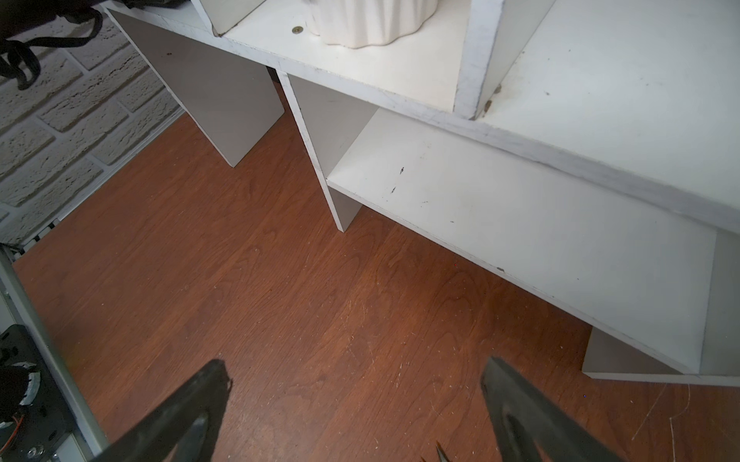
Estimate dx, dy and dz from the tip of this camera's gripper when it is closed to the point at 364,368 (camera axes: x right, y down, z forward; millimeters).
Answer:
(5, 102, 206)

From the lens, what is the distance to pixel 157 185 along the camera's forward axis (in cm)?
46.1

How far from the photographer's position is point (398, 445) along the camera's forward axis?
0.27 meters

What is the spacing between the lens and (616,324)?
0.613ft

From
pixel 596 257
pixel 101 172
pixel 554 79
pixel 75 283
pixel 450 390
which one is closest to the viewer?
pixel 554 79

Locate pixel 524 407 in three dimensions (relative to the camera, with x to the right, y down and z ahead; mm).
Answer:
(47, 48, 73)

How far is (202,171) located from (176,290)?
0.657 ft

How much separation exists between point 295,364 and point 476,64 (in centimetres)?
32.4

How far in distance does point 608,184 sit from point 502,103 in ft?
0.18

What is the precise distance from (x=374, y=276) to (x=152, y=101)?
1.971 ft

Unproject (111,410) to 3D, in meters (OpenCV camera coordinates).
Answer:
(-0.302, 0.208, 0.315)

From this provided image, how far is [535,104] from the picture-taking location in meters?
0.12

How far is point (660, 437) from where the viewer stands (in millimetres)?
247

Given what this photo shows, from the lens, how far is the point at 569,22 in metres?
0.14

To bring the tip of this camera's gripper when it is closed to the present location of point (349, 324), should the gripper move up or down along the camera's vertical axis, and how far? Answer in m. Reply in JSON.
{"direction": "down", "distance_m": 0.062}

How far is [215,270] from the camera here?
378 mm

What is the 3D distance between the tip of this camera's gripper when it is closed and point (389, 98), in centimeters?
12.6

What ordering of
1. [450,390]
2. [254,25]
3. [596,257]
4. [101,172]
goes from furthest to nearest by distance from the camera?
[101,172]
[450,390]
[596,257]
[254,25]

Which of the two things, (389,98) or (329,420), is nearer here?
(389,98)

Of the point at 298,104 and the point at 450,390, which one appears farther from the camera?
the point at 450,390

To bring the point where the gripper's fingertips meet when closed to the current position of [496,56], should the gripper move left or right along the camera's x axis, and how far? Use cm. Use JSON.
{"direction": "right", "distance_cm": 5.3}

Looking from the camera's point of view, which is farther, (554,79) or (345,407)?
(345,407)

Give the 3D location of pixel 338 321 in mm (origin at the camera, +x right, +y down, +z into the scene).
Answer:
(-26, 110, 327)

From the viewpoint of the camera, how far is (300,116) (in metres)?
0.21

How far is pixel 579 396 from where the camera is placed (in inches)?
10.47

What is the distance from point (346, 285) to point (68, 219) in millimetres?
511

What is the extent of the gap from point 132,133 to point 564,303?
0.77 metres
